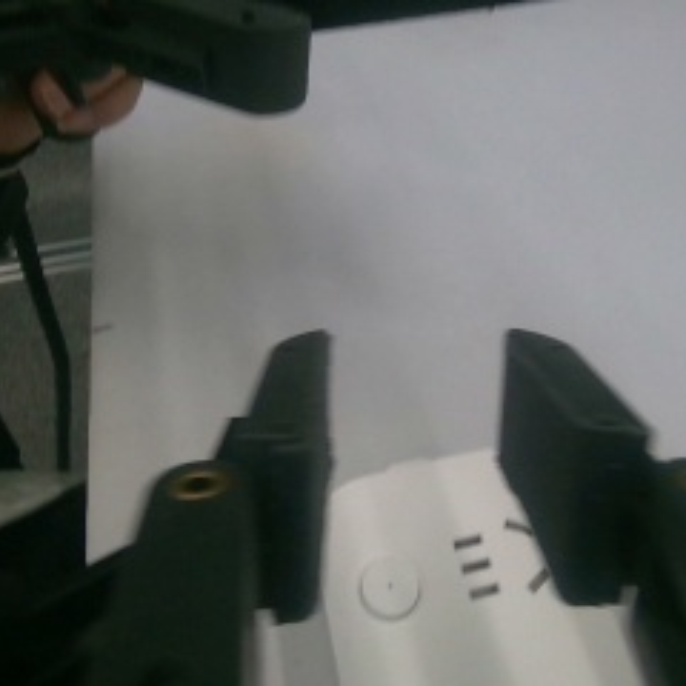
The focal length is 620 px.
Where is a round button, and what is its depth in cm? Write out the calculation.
Position in the image: (390, 590)
Edge pixels: (388, 555), (388, 618)
Apparent size = 618 − 555 = 63 px
Actual size ≈ 1.5 cm
Depth = focal length × actual size / apparent size = 620 × 1.5 / 63 = 14.8 cm
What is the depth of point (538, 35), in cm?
38.6
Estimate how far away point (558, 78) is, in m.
0.355
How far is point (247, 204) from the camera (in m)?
0.293
